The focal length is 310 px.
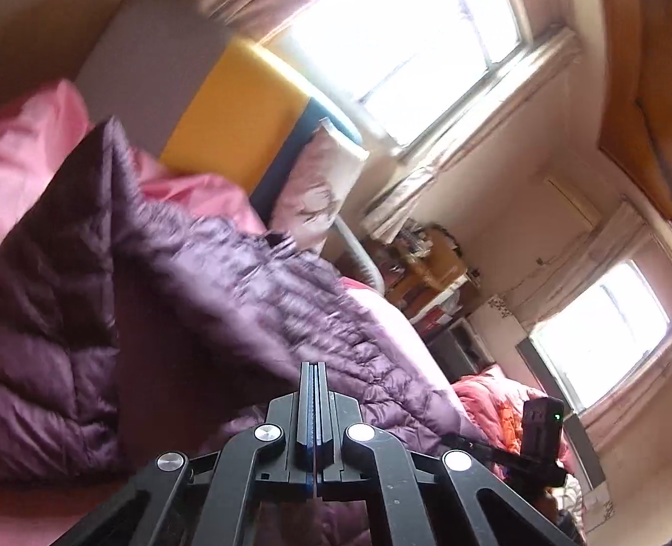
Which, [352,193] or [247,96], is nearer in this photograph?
[247,96]

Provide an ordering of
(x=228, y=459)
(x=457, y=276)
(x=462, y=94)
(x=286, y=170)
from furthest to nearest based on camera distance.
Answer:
(x=457, y=276) → (x=462, y=94) → (x=286, y=170) → (x=228, y=459)

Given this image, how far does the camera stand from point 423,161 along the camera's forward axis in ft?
6.128

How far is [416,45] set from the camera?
4.471 ft

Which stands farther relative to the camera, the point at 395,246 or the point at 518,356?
the point at 518,356

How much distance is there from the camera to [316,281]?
57.1 cm

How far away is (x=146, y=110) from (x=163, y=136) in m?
0.110

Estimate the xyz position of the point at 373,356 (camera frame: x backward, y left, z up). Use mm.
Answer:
(-523, -66, -144)

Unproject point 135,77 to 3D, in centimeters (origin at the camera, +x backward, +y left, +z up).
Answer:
(-61.8, 55.0, 57.8)

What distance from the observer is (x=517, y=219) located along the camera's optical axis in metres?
2.964

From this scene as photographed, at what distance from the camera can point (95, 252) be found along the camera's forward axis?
0.662 feet

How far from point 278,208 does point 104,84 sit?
2.581 ft

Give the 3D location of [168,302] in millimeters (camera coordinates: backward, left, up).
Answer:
(-262, 157, -25)

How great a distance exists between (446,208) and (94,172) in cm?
264.1

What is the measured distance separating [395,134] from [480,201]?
1.306 metres

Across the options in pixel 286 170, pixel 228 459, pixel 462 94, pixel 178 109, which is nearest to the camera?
pixel 228 459

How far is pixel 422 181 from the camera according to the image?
1.856 metres

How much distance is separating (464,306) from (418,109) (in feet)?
6.963

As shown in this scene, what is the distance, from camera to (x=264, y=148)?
1055 millimetres

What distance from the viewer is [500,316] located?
2851mm

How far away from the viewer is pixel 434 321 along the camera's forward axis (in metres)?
2.761

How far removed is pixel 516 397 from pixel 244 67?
204.0 cm

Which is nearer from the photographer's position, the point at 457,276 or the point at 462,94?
the point at 462,94
